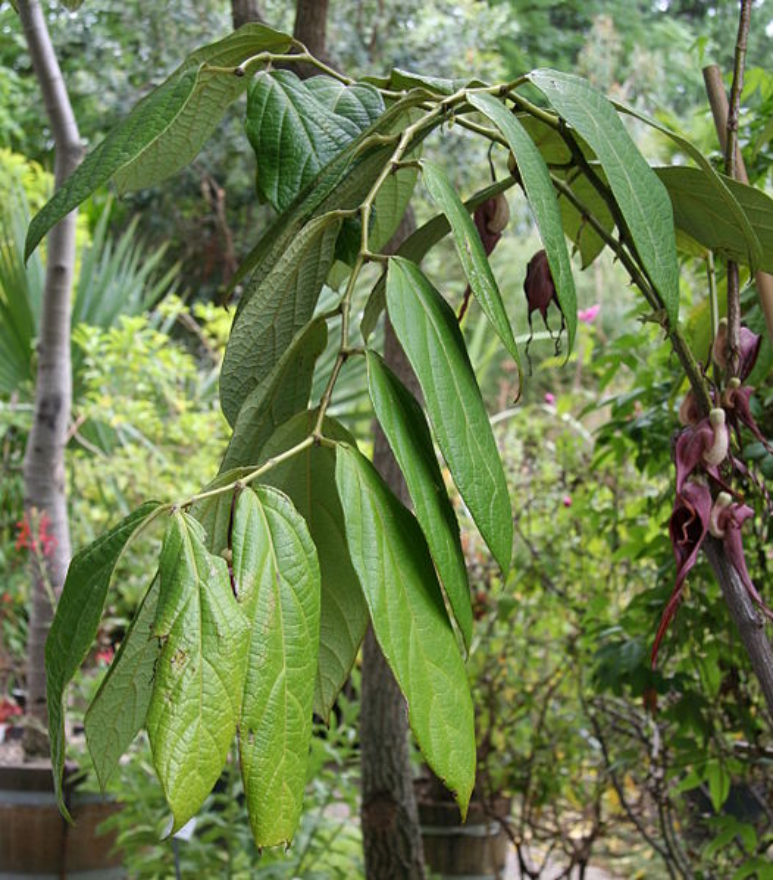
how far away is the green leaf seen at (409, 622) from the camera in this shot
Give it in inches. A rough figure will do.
Around 32 inches
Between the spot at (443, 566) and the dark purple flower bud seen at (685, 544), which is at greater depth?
The dark purple flower bud seen at (685, 544)
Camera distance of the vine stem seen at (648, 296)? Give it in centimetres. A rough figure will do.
Around 106 centimetres
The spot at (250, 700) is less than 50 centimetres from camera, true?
No
